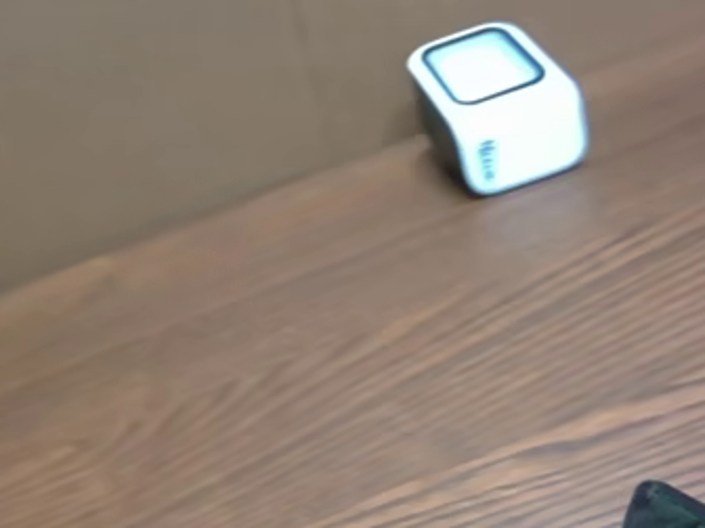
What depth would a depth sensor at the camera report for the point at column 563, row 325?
38.1 cm
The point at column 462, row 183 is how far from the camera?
53.3 cm
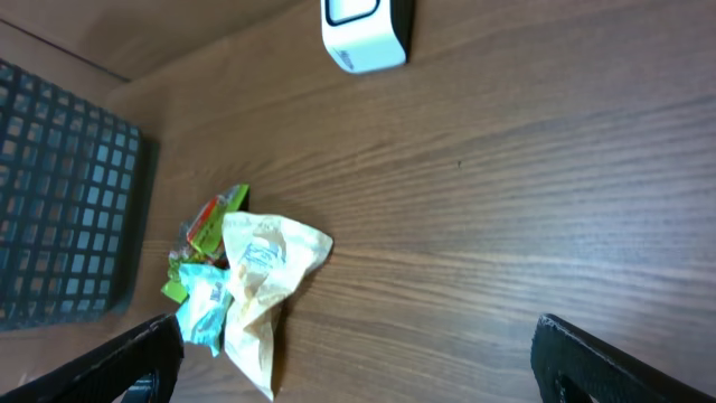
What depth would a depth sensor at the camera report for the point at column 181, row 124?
67.5 cm
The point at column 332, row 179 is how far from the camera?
43.7 cm
